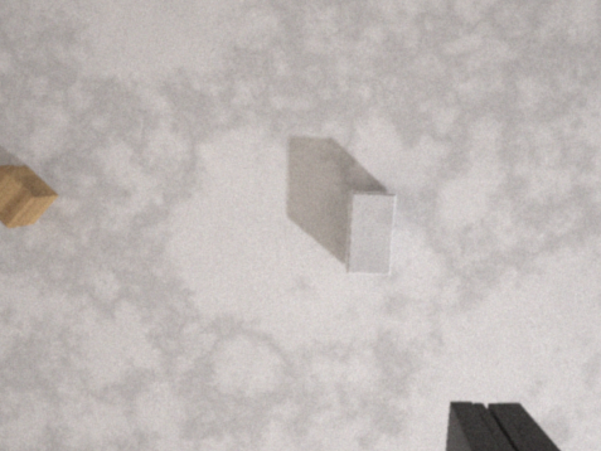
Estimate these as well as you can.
How far do you reckon the cube at <15, 195> is from the block at <369, 232>? Reply in plain English.
Answer: Around 240 millimetres.
depth of the block at <369, 232>
Reply in plain English.
Answer: 299 millimetres or so.
If I'm looking through this camera, how far away is the cube at <15, 195>? Reply in plain English.
Answer: 304 millimetres.
Guess how far the spot at pixel <526, 257> is from the lens. Reply in plain English.
Answer: Depth: 325 millimetres.
between the spot at pixel <364, 233> and the spot at pixel <334, 449> which is further from camera
Reply in plain English.
Answer: the spot at pixel <334, 449>
what is distance of the spot at pixel <189, 412> to the camera
Reply in plain English.
Answer: Approximately 351 millimetres.
Range to the spot at pixel <500, 10>? Reply in plain English.
Answer: About 307 millimetres.
